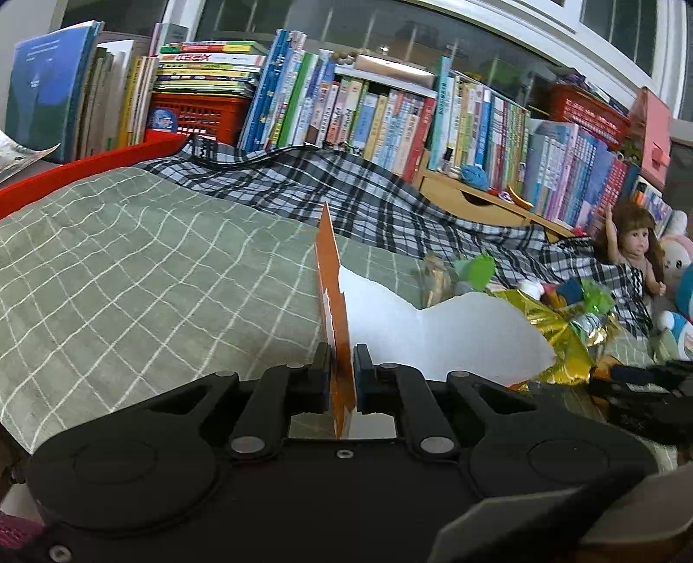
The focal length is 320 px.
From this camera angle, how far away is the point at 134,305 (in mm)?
205

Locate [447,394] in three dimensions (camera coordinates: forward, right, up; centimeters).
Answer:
(8.5, 3.0, -3.4)

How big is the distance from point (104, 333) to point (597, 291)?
1.602 ft

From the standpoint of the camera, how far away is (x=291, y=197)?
1.611 ft

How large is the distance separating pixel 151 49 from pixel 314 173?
0.610 meters

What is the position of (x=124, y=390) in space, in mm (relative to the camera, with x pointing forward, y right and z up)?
(147, -126, -68)

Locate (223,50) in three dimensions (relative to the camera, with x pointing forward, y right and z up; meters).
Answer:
(0.514, -0.245, 0.455)

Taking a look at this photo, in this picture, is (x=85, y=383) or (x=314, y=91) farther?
(x=314, y=91)

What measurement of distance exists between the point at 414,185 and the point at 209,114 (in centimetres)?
43.6

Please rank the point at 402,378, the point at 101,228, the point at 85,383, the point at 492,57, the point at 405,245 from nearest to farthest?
the point at 402,378 → the point at 85,383 → the point at 101,228 → the point at 405,245 → the point at 492,57

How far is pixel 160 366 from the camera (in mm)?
172

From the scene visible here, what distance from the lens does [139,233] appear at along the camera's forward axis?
28.5cm

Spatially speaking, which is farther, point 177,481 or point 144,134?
point 144,134

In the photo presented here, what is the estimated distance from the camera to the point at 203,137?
575mm

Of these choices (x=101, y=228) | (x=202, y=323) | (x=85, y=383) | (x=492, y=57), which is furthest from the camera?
(x=492, y=57)

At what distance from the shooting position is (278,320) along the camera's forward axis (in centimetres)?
24.2

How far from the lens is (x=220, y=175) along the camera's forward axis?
519mm

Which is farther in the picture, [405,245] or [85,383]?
[405,245]

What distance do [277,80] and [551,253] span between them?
0.665 m

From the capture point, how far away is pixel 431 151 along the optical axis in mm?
616

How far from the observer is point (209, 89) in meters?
0.529

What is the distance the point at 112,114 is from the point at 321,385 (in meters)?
0.636

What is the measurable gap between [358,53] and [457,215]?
39.3 centimetres
